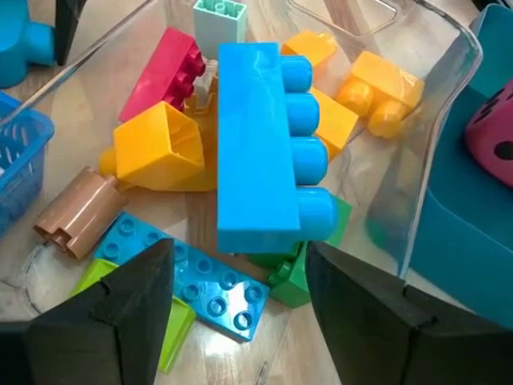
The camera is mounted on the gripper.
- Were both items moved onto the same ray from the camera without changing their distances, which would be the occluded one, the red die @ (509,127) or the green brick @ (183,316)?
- The red die.
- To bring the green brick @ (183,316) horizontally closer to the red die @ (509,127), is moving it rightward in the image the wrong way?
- No.
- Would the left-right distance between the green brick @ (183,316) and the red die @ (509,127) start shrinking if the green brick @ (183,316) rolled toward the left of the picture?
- No.
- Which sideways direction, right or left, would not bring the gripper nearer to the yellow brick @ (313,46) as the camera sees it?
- Left.
